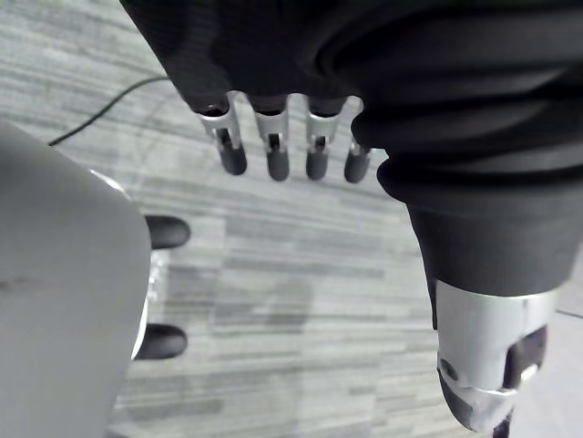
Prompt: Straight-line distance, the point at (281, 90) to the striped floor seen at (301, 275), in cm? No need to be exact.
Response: 62

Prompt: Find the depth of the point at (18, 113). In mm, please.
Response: 466

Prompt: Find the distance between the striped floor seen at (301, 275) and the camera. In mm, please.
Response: 694

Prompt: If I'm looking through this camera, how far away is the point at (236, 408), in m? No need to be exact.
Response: 0.64

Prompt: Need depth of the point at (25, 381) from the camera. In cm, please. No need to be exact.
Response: 13

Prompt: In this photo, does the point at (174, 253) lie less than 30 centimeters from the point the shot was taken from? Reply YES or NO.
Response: NO

